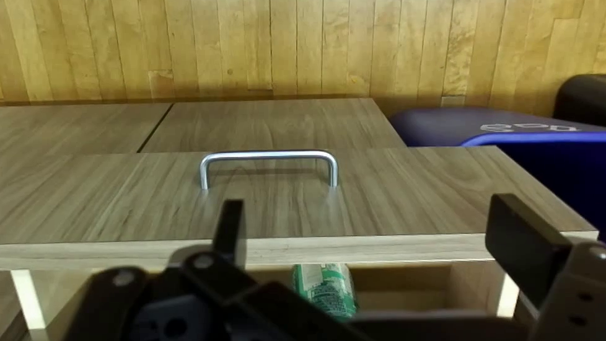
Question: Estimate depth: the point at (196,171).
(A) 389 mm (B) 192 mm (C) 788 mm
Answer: A

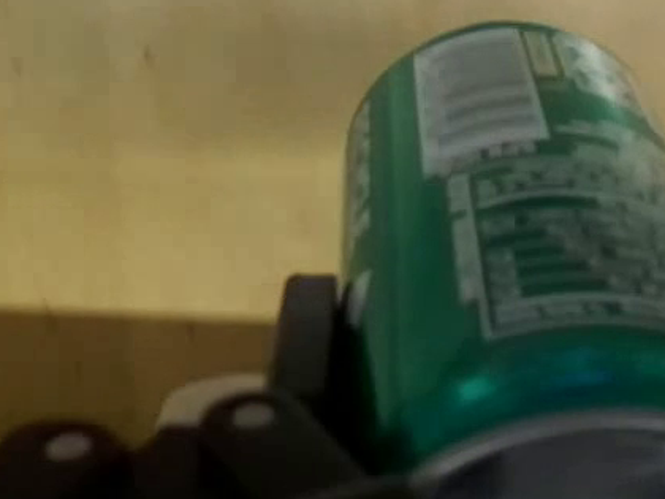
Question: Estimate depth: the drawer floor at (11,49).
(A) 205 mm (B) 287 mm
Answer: B

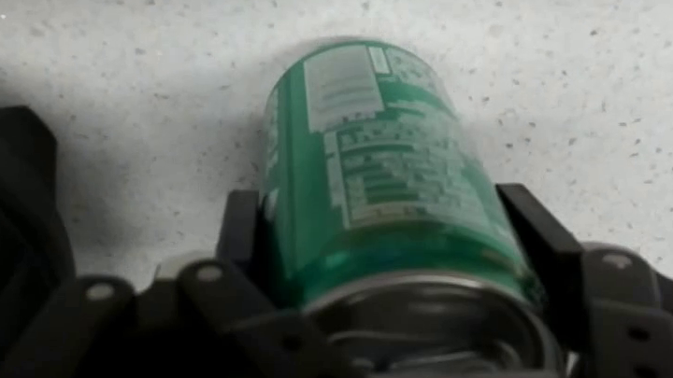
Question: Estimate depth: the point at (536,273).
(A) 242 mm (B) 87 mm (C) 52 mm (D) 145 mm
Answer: D

